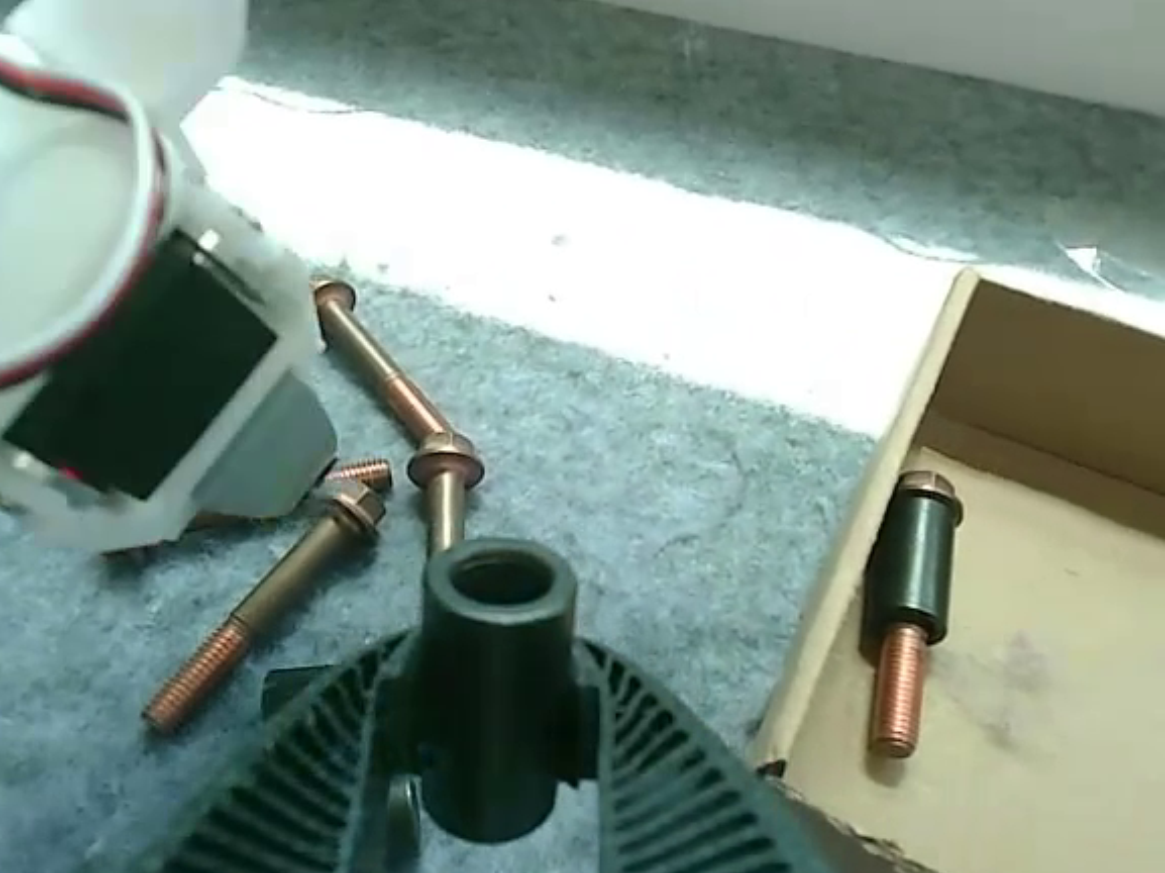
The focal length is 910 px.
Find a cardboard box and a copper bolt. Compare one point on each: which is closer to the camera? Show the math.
Cardboard box: at (1010, 845), depth: about 19.7 cm
Copper bolt: at (354, 512), depth: about 23.0 cm
Compare the depths: 19.7 < 23.0
Closer to the camera: cardboard box
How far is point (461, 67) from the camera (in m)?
0.392
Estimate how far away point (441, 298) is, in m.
0.302
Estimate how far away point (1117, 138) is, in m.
0.372
